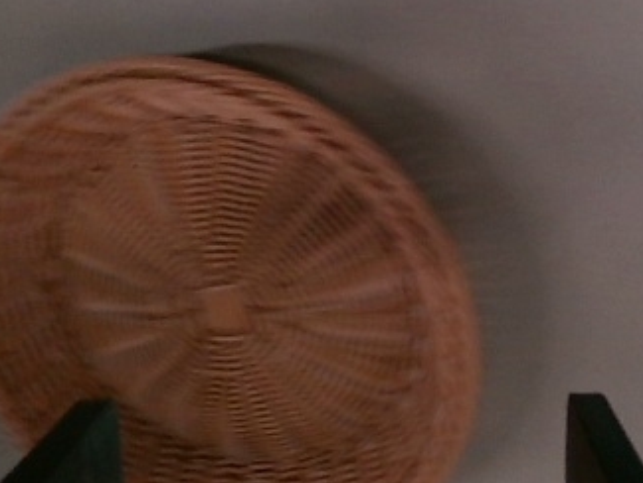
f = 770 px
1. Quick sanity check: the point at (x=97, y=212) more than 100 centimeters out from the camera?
no
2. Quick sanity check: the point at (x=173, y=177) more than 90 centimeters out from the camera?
no
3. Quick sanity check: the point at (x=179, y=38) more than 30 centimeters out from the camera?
yes
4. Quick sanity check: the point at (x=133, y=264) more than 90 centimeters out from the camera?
no
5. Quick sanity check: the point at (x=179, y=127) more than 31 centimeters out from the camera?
yes
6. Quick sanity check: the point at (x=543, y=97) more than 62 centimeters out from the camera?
no
